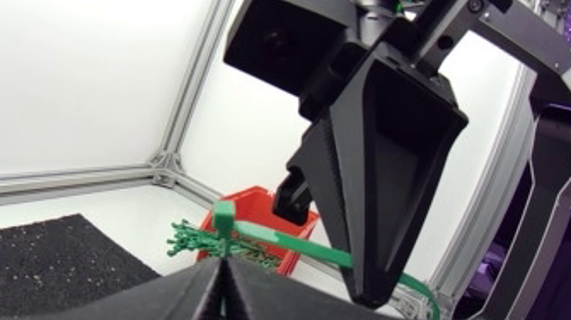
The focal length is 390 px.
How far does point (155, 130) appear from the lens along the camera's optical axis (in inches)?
35.02

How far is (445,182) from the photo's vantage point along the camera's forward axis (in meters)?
0.76

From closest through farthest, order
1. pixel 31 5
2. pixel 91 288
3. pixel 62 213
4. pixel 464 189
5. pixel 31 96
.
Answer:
pixel 91 288, pixel 31 5, pixel 31 96, pixel 62 213, pixel 464 189

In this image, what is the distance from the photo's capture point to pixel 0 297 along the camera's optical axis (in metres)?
0.32

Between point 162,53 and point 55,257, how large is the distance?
52.0 cm

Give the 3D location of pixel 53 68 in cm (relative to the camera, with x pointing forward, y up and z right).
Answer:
(55.1, 15.7, -38.3)

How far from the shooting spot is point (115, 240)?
548mm

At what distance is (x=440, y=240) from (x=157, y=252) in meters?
0.57

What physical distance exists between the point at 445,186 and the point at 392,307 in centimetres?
27.1

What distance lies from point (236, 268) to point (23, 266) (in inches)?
17.23

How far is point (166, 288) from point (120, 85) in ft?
2.43

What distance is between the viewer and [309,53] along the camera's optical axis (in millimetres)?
178

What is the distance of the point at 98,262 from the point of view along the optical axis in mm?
475

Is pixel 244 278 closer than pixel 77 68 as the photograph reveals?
Yes

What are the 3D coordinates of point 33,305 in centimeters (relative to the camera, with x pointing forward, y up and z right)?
(33.6, -16.3, -27.1)

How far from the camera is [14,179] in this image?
52.9cm

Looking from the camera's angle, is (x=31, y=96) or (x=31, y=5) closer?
(x=31, y=5)

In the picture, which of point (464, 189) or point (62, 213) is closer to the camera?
point (62, 213)

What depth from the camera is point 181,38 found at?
2.731 ft

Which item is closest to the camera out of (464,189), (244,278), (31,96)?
(244,278)

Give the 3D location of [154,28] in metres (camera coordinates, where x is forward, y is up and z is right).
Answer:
(0.739, 0.278, -0.266)

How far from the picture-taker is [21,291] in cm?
34.3

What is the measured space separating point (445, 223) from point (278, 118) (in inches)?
17.13
